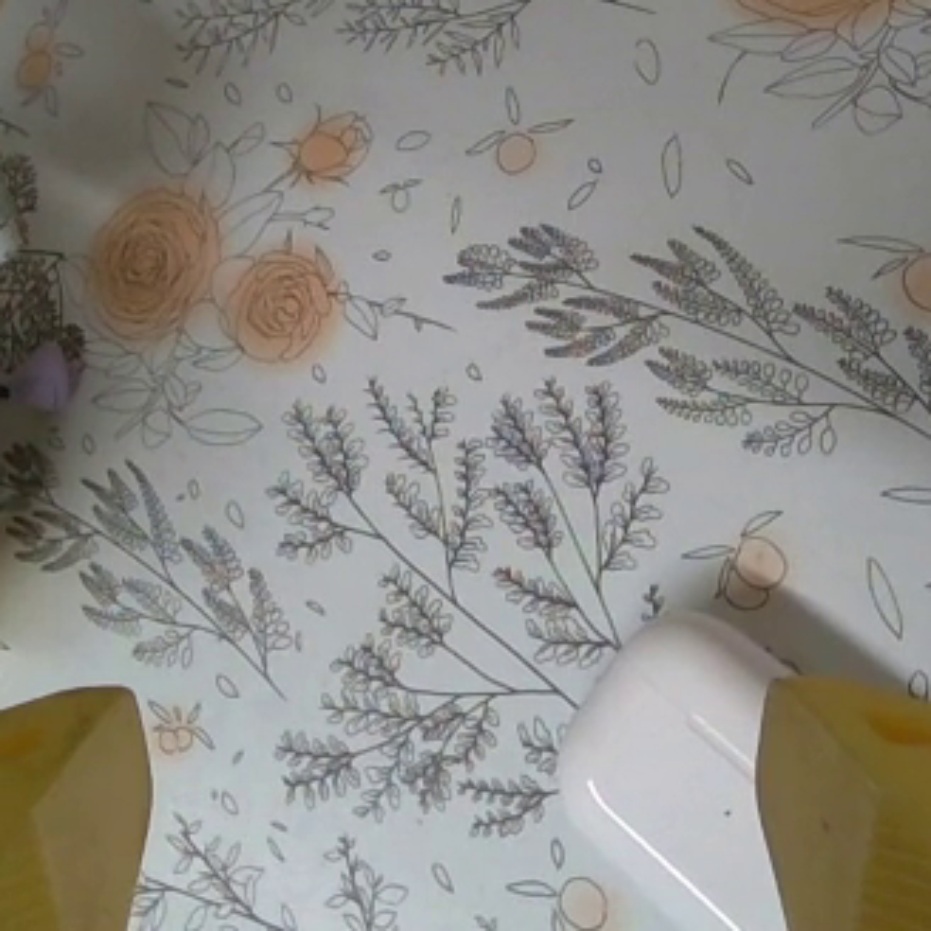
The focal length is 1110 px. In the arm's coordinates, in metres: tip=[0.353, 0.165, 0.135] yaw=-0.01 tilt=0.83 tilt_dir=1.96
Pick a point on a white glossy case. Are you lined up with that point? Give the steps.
White glossy case: at (659, 779)
Spot straight below the gripper: (694, 695)
Gap right in the image ≈ -0.007 m
Gap up in the image ≈ -0.013 m
Image right, in the arm's axes = (cos(yaw), sin(yaw)) = (cos(-0.01), sin(-0.01)) = (1.000, -0.010)
Image up, in the arm's axes = (-sin(yaw), cos(yaw)) = (0.010, 1.000)
Move = gap right × image right + gap up × image up = -0.007 × (1.000, -0.010) + (-0.013) × (0.010, 1.000) = (-0.007, -0.013) m
Goal = tip + move = (0.353, 0.165) + (-0.007, -0.013) = (0.346, 0.152) m
Length of the move = √((-0.007)² + (-0.013)²) = 0.015 m
Lined up (within 0.02 m)? 0.015 < 0.02, so yes
